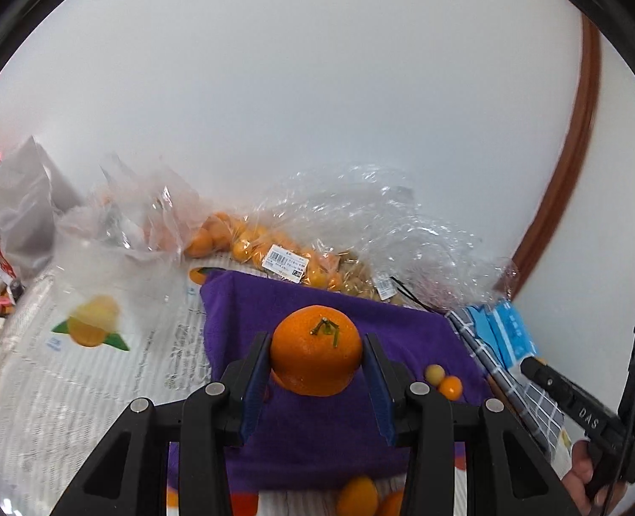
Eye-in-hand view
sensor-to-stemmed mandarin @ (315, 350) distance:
10cm
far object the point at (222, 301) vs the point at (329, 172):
the point at (329, 172)
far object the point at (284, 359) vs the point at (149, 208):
the point at (149, 208)
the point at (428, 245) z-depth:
48cm
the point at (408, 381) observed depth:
8cm
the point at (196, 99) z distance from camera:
31cm
